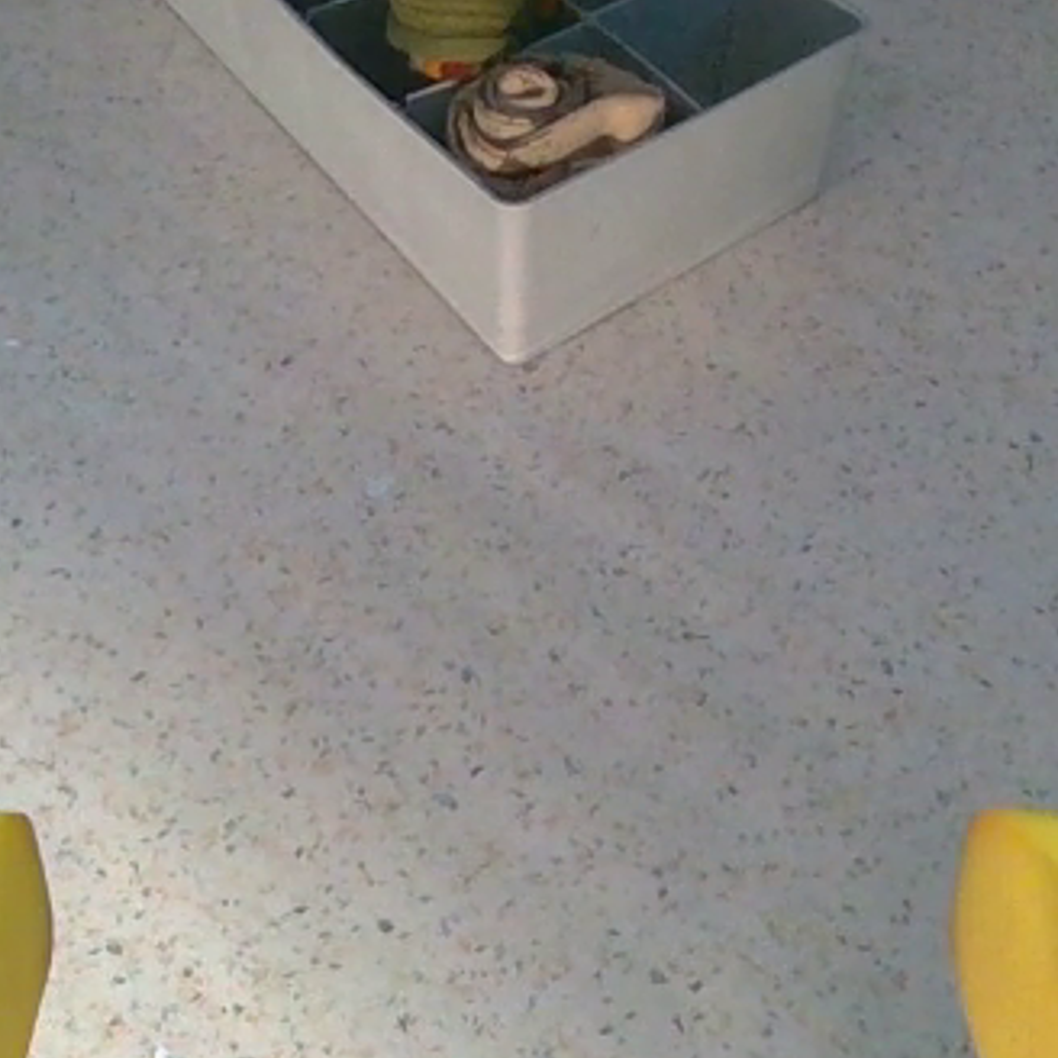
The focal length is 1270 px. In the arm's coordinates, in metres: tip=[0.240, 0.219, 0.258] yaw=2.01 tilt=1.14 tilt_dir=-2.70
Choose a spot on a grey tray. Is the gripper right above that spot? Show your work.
Grey tray: at (682, 1)
Spot straight below the gripper: below the picture
Offset right in the picture ≈ 0.069 m
Offset up in the picture ≈ 0.369 m
Picture right, in the arm's axes = (cos(yaw), sin(yaw)) = (cos(2.01), sin(2.01)) = (-0.425, 0.905)
Picture up, in the arm's axes = (-sin(yaw), cos(yaw)) = (-0.905, -0.425)
Move = offset right · picture right + offset up · picture up = 0.069 · (-0.425, 0.905) + 0.369 · (-0.905, -0.425) = (-0.363, -0.094) m
Target = tip + move = (0.240, 0.219) + (-0.363, -0.094) = (-0.123, 0.125) m
Distance to move = √((-0.363)² + (-0.094)²) = 0.375 m
Lined up (within 0.02 m)? 0.375 ≥ 0.02, so no
